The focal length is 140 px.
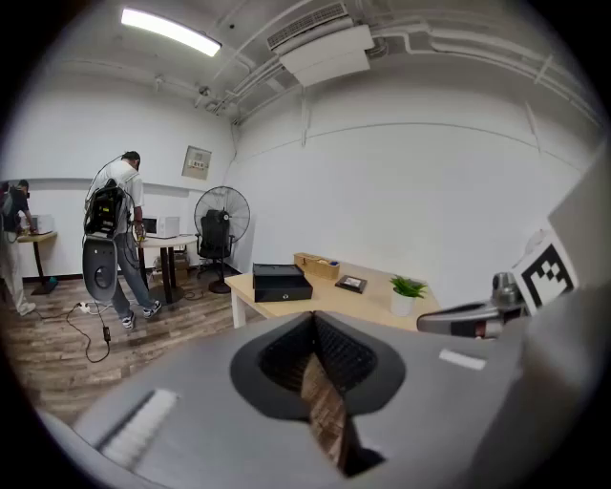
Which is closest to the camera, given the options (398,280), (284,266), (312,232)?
(398,280)

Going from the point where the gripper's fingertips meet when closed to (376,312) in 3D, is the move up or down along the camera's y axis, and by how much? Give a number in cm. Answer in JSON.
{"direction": "down", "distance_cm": 22.9}

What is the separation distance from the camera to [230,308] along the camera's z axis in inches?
58.92

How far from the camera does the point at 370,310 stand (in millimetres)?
530

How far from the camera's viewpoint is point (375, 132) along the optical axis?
1070 millimetres

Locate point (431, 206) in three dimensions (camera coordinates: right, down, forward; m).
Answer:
(0.944, -0.279, 0.888)

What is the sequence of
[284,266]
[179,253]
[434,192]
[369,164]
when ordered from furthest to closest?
[179,253] → [369,164] → [434,192] → [284,266]

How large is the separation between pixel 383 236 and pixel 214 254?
227.2 cm

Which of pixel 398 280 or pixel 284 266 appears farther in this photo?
pixel 284 266

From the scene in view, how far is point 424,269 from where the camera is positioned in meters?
0.931

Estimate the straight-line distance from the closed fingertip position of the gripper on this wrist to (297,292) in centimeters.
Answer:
47.2

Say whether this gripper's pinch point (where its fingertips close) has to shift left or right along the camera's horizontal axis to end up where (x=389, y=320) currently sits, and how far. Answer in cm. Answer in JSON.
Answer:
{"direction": "right", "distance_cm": 30.2}

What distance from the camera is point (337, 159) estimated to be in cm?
130.8

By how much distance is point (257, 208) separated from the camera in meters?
2.040

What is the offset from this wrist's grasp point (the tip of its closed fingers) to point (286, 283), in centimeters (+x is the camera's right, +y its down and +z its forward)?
(-10.9, 13.9, 55.5)

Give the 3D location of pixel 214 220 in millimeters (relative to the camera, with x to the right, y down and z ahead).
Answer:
(-1397, -341, 1903)

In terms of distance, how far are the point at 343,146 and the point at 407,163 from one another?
0.639m

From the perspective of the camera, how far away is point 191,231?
2.165m

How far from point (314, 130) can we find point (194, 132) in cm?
217.0

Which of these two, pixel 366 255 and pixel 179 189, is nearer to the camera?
pixel 366 255

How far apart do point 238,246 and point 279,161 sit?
5.148 ft

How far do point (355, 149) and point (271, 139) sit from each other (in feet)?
4.510

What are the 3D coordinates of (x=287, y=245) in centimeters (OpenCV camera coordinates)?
(-24.5, 3.6, 171.7)

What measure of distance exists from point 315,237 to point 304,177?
70.6 cm

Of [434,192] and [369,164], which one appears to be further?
[369,164]

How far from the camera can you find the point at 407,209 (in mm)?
994

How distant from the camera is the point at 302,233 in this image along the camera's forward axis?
1584mm
